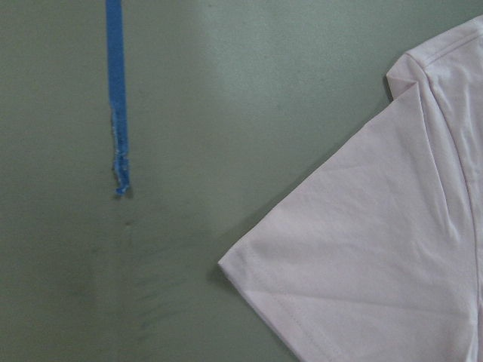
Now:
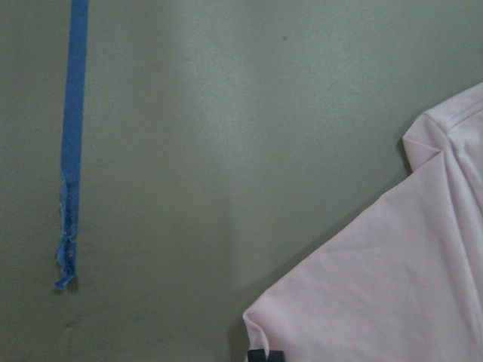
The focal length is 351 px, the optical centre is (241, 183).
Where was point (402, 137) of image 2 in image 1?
[386, 74]
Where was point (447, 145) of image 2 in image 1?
[424, 79]
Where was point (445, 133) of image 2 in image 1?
[423, 69]
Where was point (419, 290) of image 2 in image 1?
[399, 194]
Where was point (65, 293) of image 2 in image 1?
[123, 199]
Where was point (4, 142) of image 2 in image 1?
[58, 76]
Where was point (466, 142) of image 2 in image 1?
[439, 77]
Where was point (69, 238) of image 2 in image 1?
[122, 155]
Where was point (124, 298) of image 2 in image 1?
[170, 202]
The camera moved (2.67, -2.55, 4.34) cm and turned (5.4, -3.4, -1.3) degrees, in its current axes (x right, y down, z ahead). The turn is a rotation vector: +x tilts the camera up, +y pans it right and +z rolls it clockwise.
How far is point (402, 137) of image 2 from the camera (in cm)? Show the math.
In image 1: (386, 74)
Lens distortion: small
With the camera's turn undone = (386, 74) rotated by (-5.4, 3.4, 1.3) degrees = (409, 110)
Disparity in y = 110 - 137 = -27 px
Pixels from centre = 110 - 183 = -73 px
Depth = (focal length * move down - pixels from centre * move ahead) / disparity = (351 * (-2.55) - (-73) * 4.34) / (-27) = (-895.05 - (-316.82)) / (-27) = -578.23 / (-27) = 21.4 cm
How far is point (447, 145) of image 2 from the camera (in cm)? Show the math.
In image 1: (424, 79)
Lens distortion: small
With the camera's turn undone = (424, 79) rotated by (-5.4, 3.4, 1.3) degrees = (449, 116)
Disparity in y = 116 - 145 = -29 px
Pixels from centre = 116 - 183 = -67 px
Depth = (focal length * move down - pixels from centre * move ahead) / disparity = (351 * (-2.55) - (-67) * 4.34) / (-29) = (-895.05 - (-290.78)) / (-29) = -604.27 / (-29) = 20.8 cm
